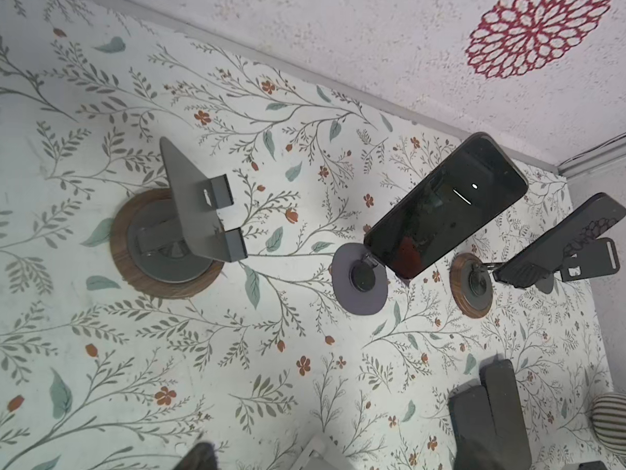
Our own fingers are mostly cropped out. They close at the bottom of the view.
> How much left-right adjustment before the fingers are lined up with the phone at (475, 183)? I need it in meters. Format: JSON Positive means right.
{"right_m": 0.121}
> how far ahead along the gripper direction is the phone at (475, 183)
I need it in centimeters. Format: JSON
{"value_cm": 23.5}
